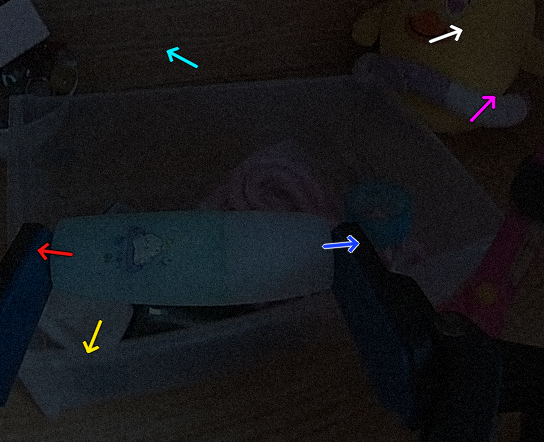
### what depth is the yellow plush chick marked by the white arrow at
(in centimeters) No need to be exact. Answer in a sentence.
As far as I can tell, the yellow plush chick marked by the white arrow is 34 centimetres from the camera.

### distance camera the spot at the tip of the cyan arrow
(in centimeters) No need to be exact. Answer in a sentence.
Along the camera's viewing axis, the spot at the tip of the cyan arrow is 37 centimetres out.

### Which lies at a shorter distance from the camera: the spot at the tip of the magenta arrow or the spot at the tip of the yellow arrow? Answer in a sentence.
Weighing the spot at the tip of the magenta arrow against the spot at the tip of the yellow arrow for camera distance, the nearer is the spot at the tip of the yellow arrow.

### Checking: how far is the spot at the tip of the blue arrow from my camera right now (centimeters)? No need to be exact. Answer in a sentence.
In camera coordinates, the spot at the tip of the blue arrow has a depth of 11 centimetres.

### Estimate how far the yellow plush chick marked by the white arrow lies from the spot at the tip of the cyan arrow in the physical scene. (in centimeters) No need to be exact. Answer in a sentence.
Taking depth into account, the spot at the tip of the cyan arrow and the yellow plush chick marked by the white arrow are 25 centimetres apart.

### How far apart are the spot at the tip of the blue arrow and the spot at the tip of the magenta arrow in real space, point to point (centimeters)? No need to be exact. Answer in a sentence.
distance from the spot at the tip of the blue arrow to the spot at the tip of the magenta arrow is roughly 30 centimetres

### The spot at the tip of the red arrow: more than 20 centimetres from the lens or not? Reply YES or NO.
NO.

